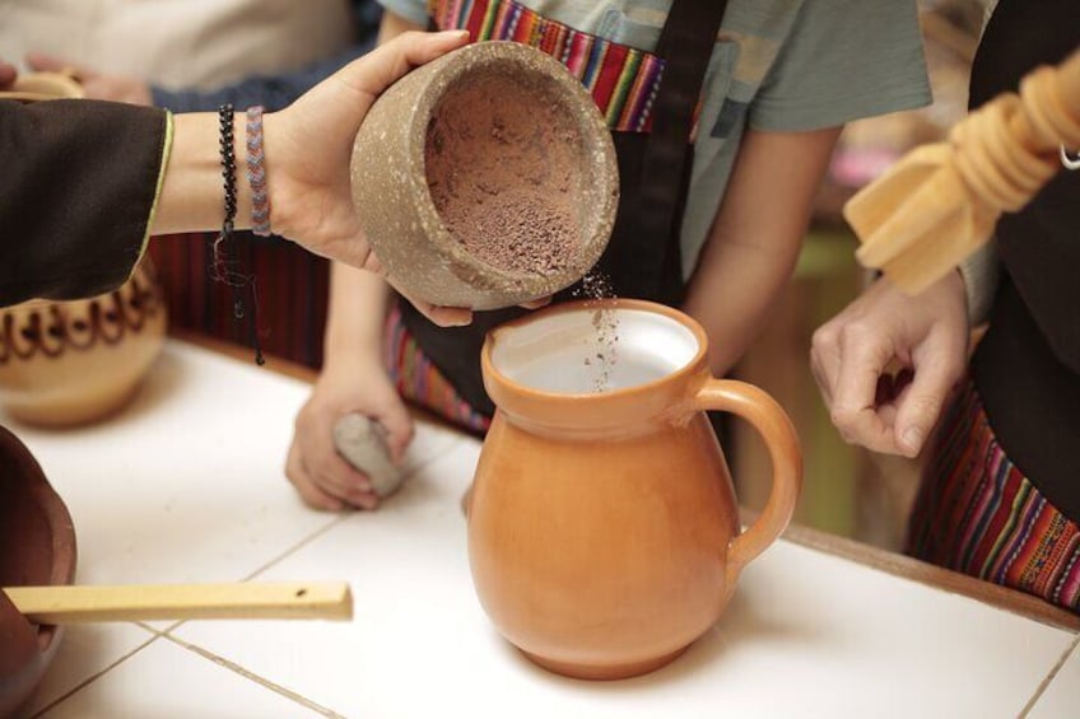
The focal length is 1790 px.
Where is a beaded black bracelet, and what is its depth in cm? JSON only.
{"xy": [227, 233], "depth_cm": 96.4}
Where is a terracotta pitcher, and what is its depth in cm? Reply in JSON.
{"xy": [614, 486], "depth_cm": 84.5}
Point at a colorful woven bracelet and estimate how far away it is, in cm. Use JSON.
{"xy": [257, 173], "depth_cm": 96.2}
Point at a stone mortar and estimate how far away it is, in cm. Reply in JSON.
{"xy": [487, 177], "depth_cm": 90.2}
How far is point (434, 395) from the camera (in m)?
1.161
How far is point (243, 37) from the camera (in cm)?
142.3
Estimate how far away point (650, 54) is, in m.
0.979
